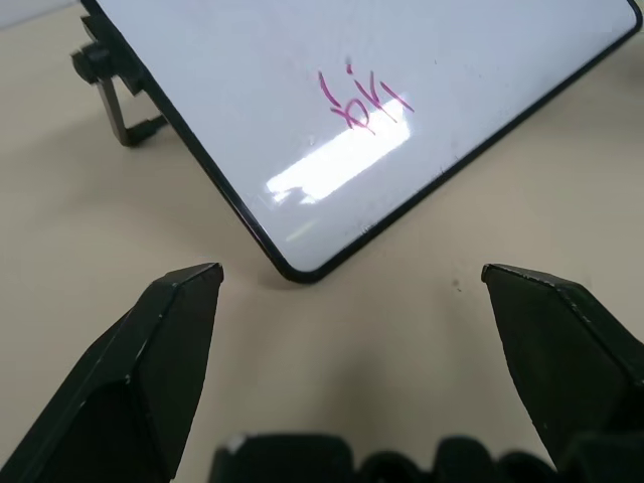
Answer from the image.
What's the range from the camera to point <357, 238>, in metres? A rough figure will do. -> 0.17 metres
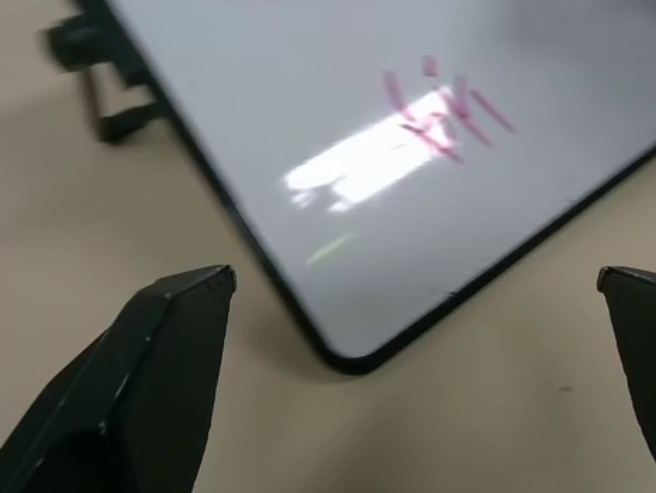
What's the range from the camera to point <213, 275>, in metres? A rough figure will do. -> 0.10 metres
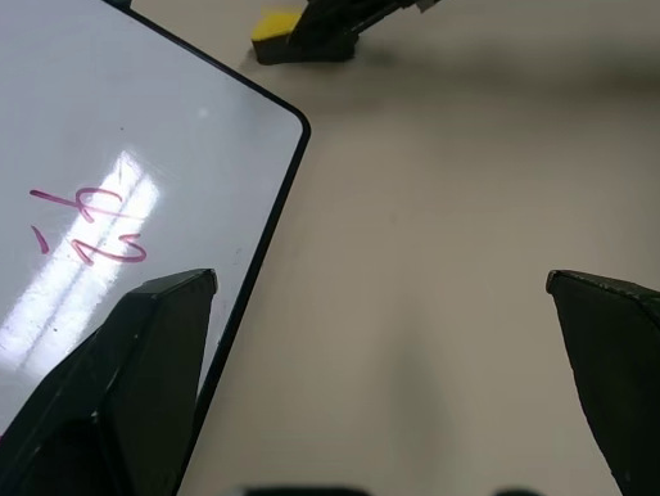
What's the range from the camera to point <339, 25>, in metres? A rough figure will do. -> 0.28 metres
